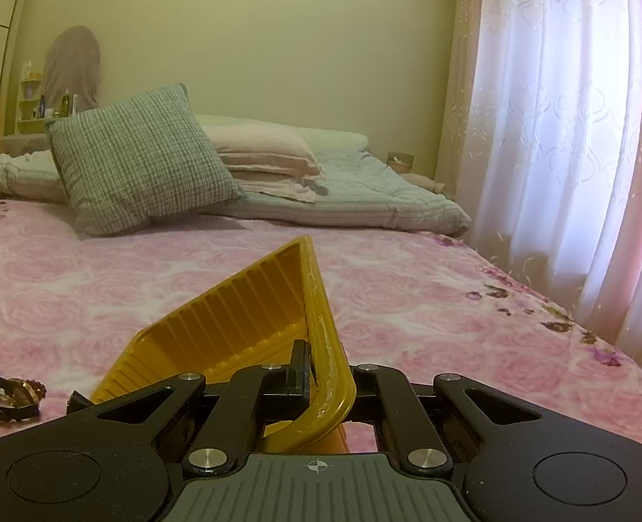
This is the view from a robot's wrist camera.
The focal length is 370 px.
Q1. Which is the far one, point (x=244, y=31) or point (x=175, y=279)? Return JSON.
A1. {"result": "point (x=244, y=31)"}

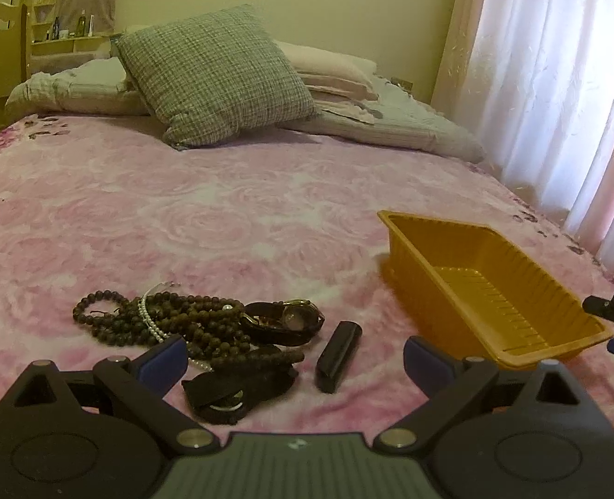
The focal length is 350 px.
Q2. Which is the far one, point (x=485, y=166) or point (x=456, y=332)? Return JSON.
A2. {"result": "point (x=485, y=166)"}

